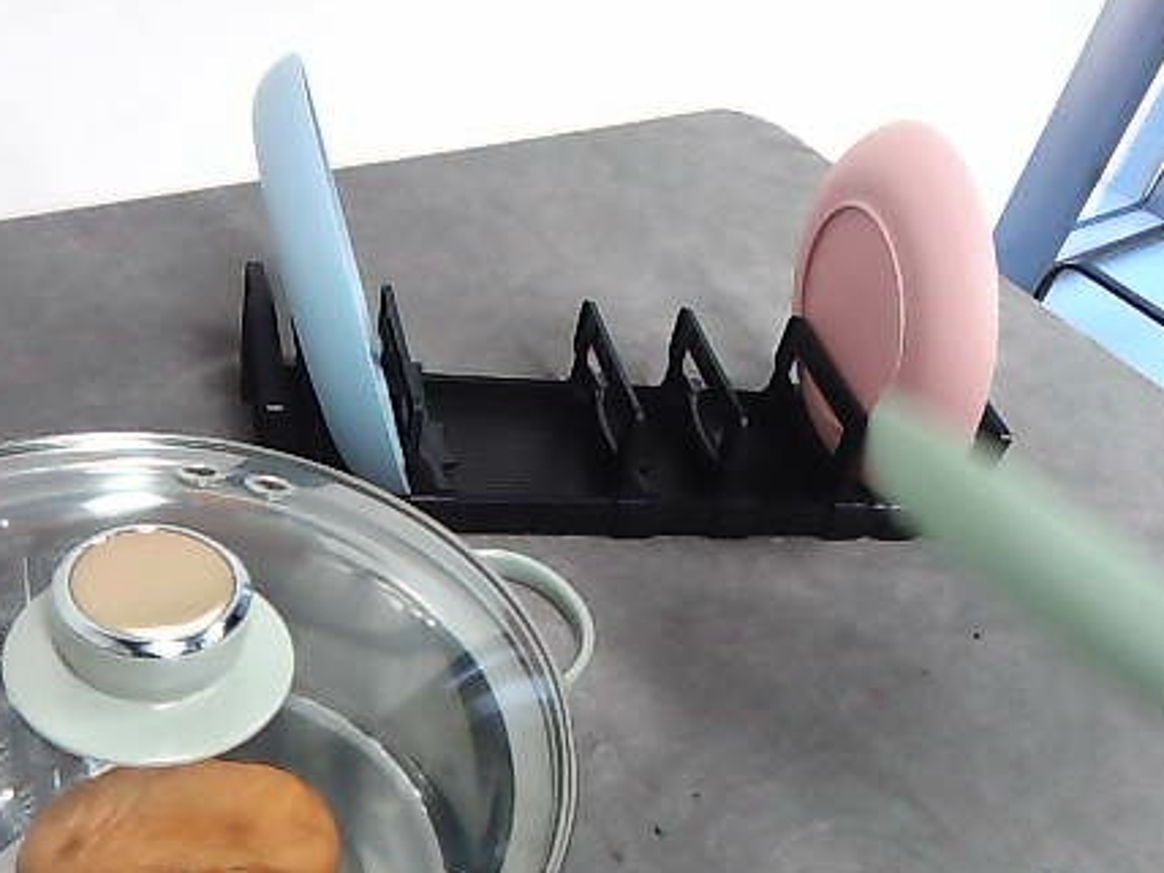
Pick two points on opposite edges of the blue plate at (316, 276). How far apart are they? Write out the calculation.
Real size ≈ 3.4 cm
Edges: (279, 293), (358, 271)
Size in pixels = √((358 - 279)² + (293 - 271)²) = 82 px
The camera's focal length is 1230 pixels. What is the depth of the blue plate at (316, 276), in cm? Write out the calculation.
Depth = focal length · real size / size in pixels = 1230 · 3.4 / 82 = 51.0 cm
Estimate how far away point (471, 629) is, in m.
0.42
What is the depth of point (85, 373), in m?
0.66
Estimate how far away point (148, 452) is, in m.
0.42
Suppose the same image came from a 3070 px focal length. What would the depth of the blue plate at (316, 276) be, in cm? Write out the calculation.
Depth = focal length · real size / size in pixels = 3070 · 3.4 / 82 = 127.3 cm
